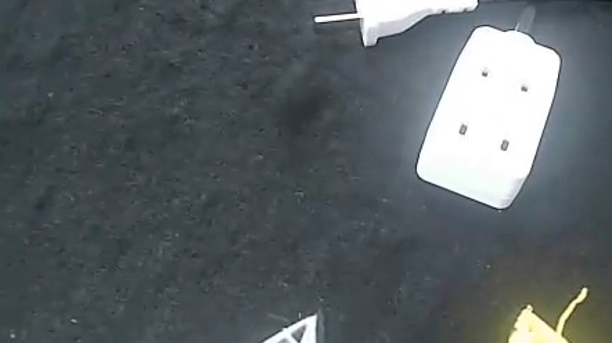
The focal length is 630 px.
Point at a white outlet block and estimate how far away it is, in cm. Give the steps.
Pixel: (488, 126)
Opposite edges: (461, 193), (525, 35)
Span in pixels = sqrt((525 - 461)^2 + (193 - 35)^2) = 170 px
Physical span: about 5.0 cm
Distance from the camera = focal length * physical span / span in pixels = 630 * 5.0 / 170 = 18.5 cm
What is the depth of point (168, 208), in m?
0.18
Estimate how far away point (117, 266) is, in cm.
17.1
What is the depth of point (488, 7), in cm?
20.9
